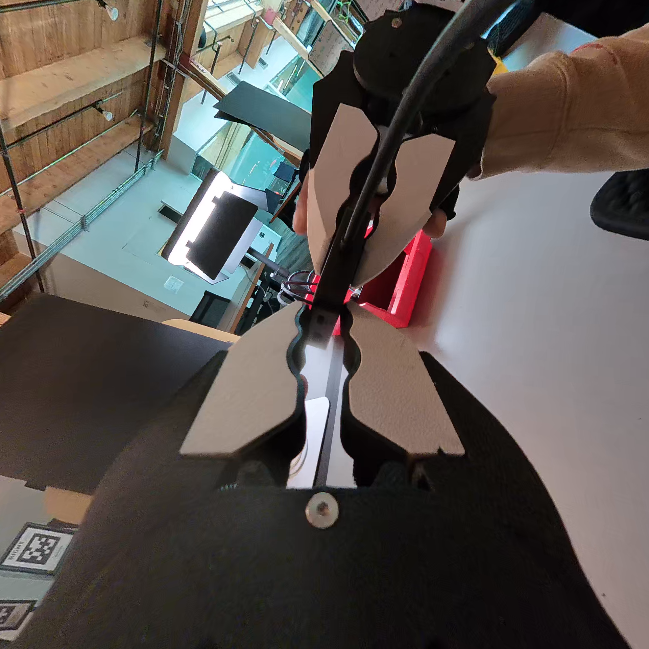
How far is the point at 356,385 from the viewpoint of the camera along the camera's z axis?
0.267 ft

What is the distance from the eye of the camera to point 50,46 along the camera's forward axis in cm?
283.5

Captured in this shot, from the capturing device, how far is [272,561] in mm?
44

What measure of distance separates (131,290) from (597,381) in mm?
5486

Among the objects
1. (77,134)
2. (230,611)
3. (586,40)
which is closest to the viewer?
(230,611)

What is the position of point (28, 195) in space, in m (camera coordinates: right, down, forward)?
(-3.774, -1.649, 3.472)

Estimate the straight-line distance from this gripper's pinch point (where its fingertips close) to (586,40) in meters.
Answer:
0.720

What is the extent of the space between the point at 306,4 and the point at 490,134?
7.111 m

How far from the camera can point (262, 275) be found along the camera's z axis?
2.283 meters

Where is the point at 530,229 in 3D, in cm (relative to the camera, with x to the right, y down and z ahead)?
(28.8, -13.4, 38.1)

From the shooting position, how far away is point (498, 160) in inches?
9.31

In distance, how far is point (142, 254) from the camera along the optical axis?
4670mm

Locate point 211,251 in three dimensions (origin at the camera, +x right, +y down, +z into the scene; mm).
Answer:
(-232, -149, 556)

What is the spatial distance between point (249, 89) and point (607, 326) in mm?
1402

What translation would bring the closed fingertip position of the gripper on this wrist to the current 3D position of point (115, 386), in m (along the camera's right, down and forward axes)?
(-0.357, 0.115, 0.322)

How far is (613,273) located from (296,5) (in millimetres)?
7292

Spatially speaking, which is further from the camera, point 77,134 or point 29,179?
point 77,134

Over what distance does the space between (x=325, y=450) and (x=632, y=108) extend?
0.549 m

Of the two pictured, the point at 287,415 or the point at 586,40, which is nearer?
the point at 287,415

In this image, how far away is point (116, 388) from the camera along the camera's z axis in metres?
0.465

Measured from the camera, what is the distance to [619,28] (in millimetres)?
585

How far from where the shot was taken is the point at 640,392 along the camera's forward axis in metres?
0.222

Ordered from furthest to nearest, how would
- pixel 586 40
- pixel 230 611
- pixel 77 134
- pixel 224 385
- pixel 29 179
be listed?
1. pixel 77 134
2. pixel 29 179
3. pixel 586 40
4. pixel 224 385
5. pixel 230 611

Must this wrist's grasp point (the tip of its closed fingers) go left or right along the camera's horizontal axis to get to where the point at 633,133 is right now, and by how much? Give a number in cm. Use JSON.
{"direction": "right", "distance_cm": 24.6}

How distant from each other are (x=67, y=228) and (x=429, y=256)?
217.33 inches

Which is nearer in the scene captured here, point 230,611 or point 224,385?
point 230,611

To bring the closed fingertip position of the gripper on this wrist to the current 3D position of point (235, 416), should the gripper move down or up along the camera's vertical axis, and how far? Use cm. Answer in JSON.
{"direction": "down", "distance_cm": 3.3}
